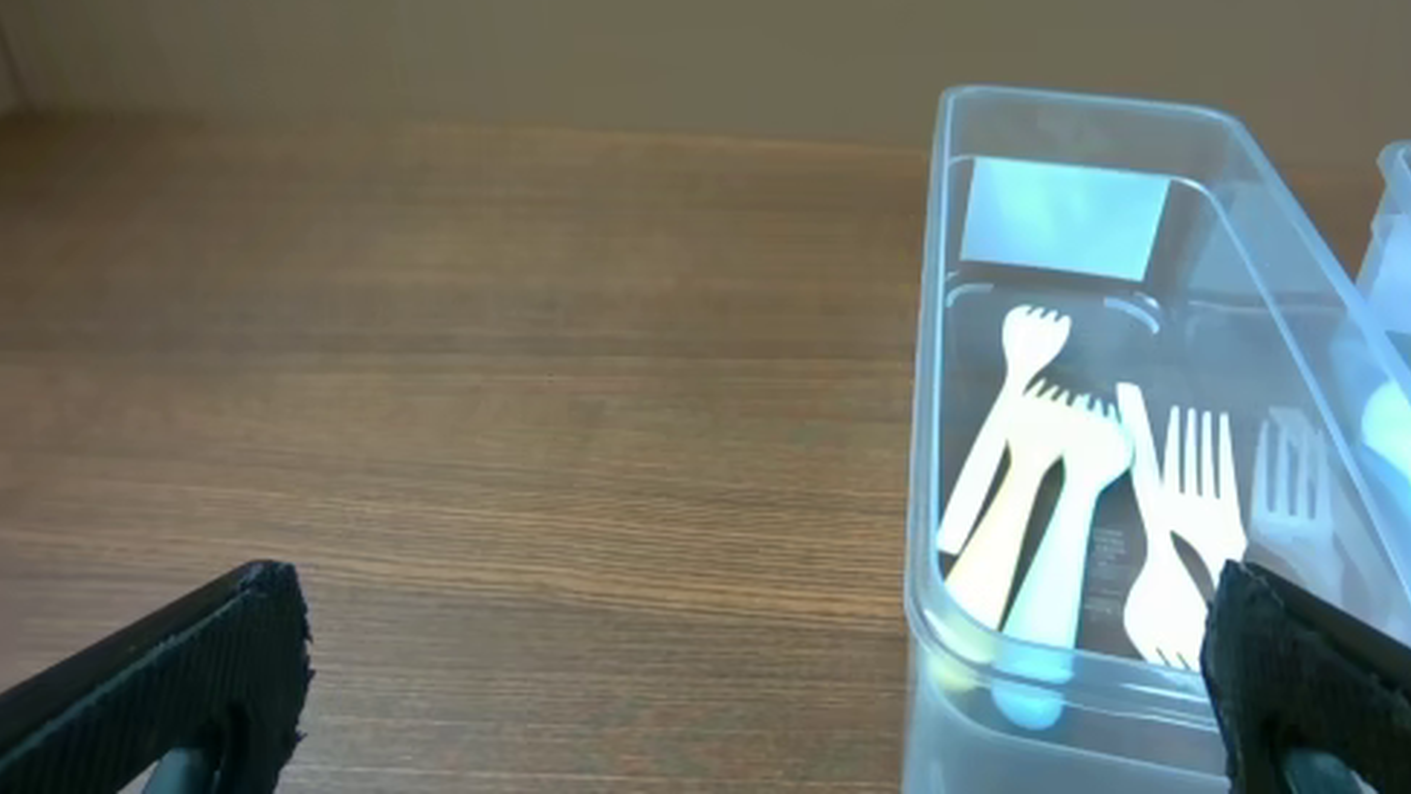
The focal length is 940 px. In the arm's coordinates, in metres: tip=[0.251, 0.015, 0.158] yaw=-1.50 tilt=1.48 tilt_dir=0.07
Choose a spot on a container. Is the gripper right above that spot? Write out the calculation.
Container: at (1116, 218)
Going straight down, the gripper lands: below the picture
Offset right in the picture ≈ 0.174 m
Offset up in the picture ≈ 0.333 m
Picture right, in the arm's axes = (cos(yaw), sin(yaw)) = (cos(-1.50), sin(-1.50)) = (0.071, -0.997)
Picture up, in the arm's axes = (-sin(yaw), cos(yaw)) = (0.997, 0.071)
Move = offset right · picture right + offset up · picture up = 0.174 · (0.071, -0.997) + 0.333 · (0.997, 0.071) = (0.344, -0.150) m
New position = tip + move = (0.251, 0.015) + (0.344, -0.150) = (0.595, -0.135) m
Length of the move = √(0.344² + (-0.150)²) = 0.375 m
Lined up (within 0.02 m)? 0.375 ≥ 0.02, so no
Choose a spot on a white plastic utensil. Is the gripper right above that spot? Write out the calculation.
White plastic utensil: at (1032, 326)
Going straight down, the gripper lands: below the picture
Offset right in the picture ≈ 0.133 m
Offset up in the picture ≈ 0.299 m
Picture right, in the arm's axes = (cos(yaw), sin(yaw)) = (cos(-1.50), sin(-1.50)) = (0.071, -0.997)
Picture up, in the arm's axes = (-sin(yaw), cos(yaw)) = (0.997, 0.071)
Move = offset right · picture right + offset up · picture up = 0.133 · (0.071, -0.997) + 0.299 · (0.997, 0.071) = (0.308, -0.111) m
New position = tip + move = (0.251, 0.015) + (0.308, -0.111) = (0.559, -0.096) m
Length of the move = √(0.308² + (-0.111)²) = 0.327 m
Lined up (within 0.02 m)? 0.327 ≥ 0.02, so no
